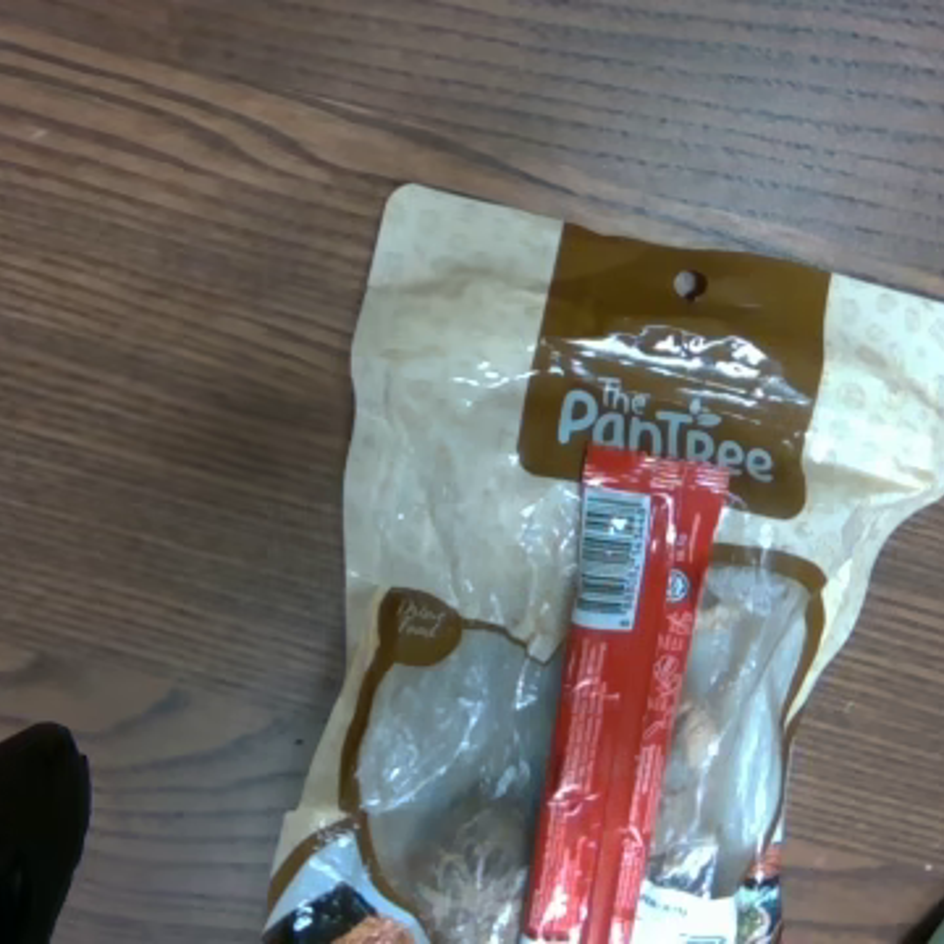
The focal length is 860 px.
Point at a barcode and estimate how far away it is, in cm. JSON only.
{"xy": [614, 510], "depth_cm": 19.6}
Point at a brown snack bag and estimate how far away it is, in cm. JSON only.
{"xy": [557, 336], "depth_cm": 20.2}
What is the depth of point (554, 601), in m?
0.20
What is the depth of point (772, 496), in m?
0.20
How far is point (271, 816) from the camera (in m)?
0.25
